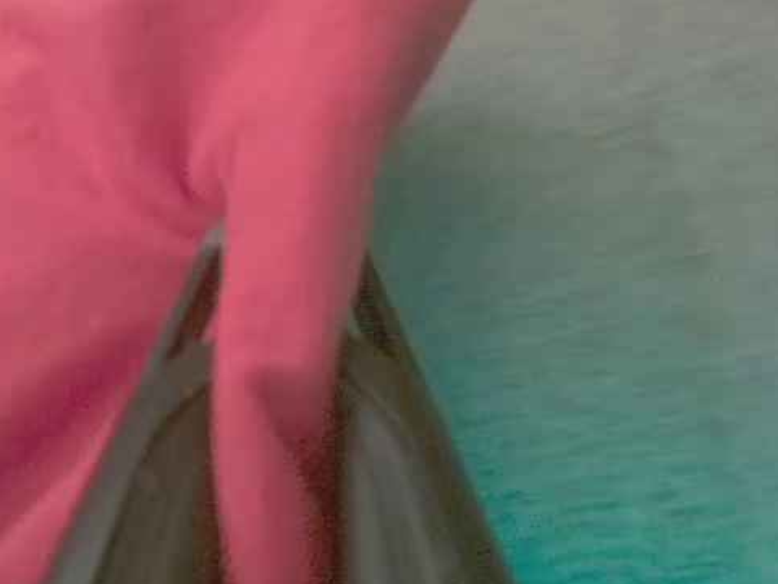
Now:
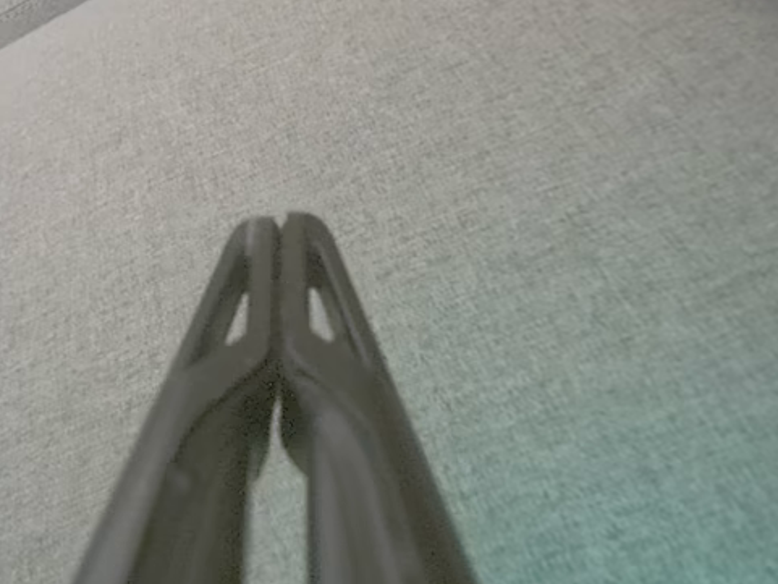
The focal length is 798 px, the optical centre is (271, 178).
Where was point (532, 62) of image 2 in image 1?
out of view
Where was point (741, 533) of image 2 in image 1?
out of view
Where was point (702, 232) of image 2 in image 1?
out of view
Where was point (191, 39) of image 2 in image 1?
out of view
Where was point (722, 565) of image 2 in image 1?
out of view
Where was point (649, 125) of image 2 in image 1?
out of view
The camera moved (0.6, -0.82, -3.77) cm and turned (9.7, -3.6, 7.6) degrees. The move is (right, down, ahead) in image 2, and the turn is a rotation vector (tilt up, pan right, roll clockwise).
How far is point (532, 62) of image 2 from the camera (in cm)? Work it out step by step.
In image 1: out of view, so can't triangulate
Depth by eye ≈ 20.3 cm
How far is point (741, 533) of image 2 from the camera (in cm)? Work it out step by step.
In image 1: out of view, so can't triangulate
Depth by eye ≈ 11.9 cm
